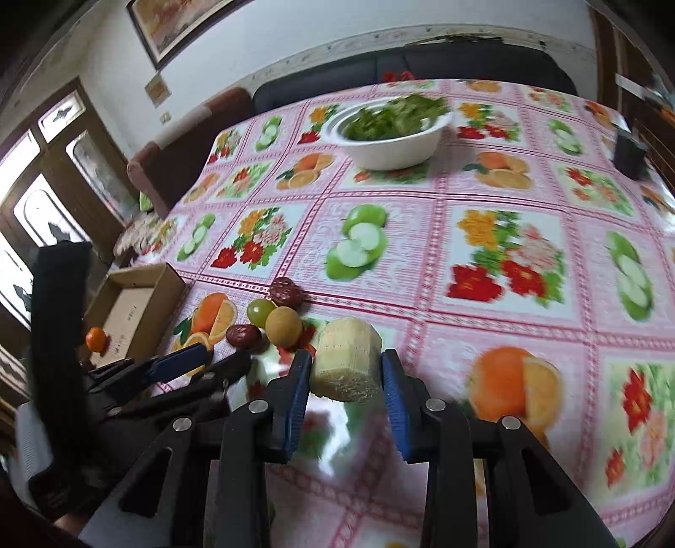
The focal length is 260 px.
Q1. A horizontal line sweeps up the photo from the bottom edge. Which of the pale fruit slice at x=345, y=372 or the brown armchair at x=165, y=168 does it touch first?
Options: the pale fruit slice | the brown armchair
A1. the pale fruit slice

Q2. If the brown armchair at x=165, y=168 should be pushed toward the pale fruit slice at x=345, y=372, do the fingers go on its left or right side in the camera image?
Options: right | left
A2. left

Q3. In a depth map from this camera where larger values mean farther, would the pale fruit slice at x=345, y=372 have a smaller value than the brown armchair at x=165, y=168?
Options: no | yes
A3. yes

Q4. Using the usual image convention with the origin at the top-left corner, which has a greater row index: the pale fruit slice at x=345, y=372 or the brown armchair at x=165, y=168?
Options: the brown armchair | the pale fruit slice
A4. the pale fruit slice

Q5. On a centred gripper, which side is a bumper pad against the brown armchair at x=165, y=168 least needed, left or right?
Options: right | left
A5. right

